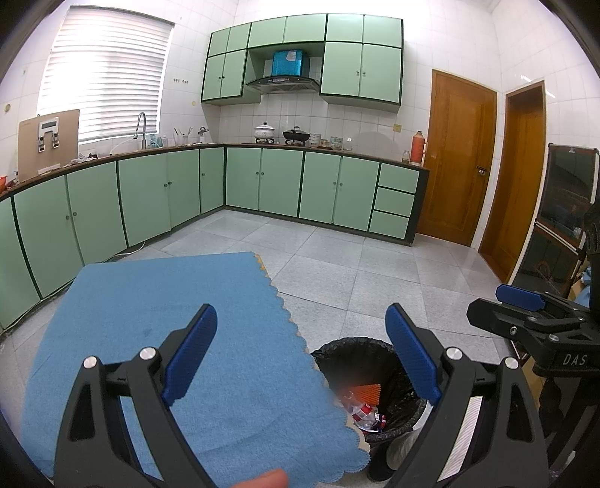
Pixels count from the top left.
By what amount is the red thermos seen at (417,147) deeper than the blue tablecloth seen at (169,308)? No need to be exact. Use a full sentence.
The depth of the red thermos seen at (417,147) minus the depth of the blue tablecloth seen at (169,308) comes out to 1.5 m.
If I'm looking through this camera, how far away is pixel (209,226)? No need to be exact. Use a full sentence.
The distance between the lens and pixel (209,226) is 2.2 m.
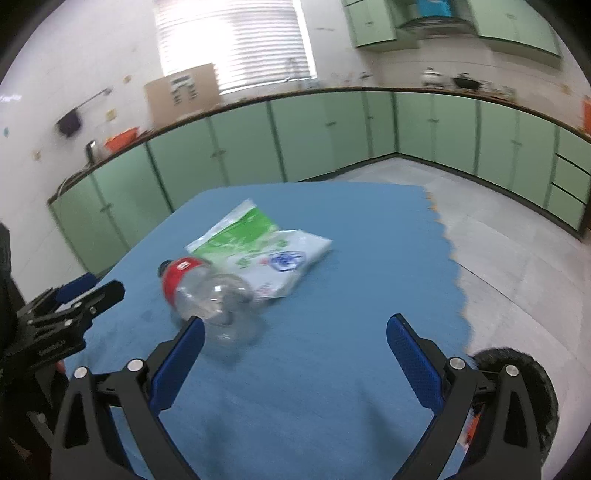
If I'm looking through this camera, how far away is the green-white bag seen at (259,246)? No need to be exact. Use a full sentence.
The distance between the lens and the green-white bag seen at (259,246) is 0.3 m.
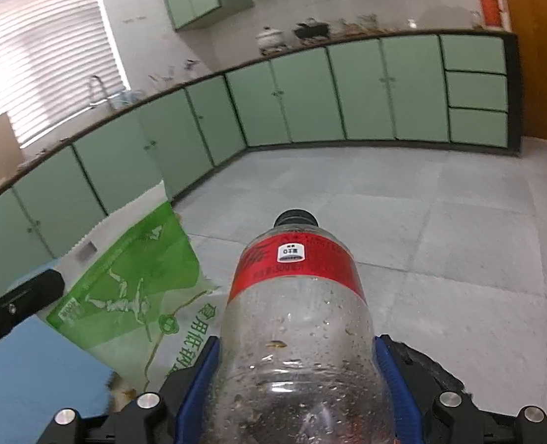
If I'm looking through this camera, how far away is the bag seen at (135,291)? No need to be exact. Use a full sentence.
The distance between the lens and the bag seen at (135,291) is 0.2 m.
